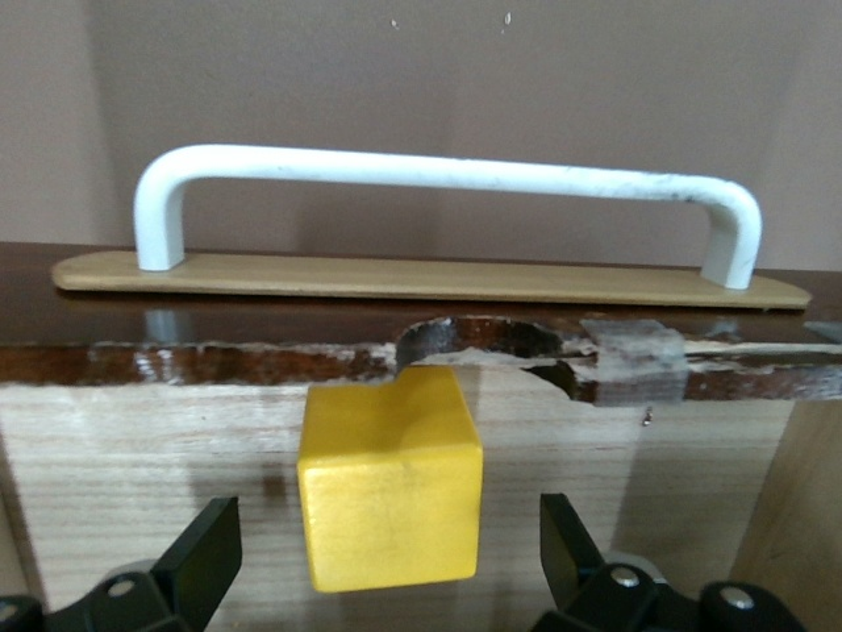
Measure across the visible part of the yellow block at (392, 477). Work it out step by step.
Actual size ~ 4.9 cm
Endpoints: (299, 488), (482, 468)
Size in pixels = sqrt((482 - 299)**2 + (488 - 468)**2) = 184 px
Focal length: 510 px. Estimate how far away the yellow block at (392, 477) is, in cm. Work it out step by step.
Distance = focal length * actual size / size in pixels = 510 * 4.9 / 184 = 13.6 cm
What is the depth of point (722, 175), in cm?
29.2
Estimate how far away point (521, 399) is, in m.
0.19
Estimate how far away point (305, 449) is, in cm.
13.4
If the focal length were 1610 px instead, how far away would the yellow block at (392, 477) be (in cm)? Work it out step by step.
Distance = focal length * actual size / size in pixels = 1610 * 4.9 / 184 = 42.9 cm
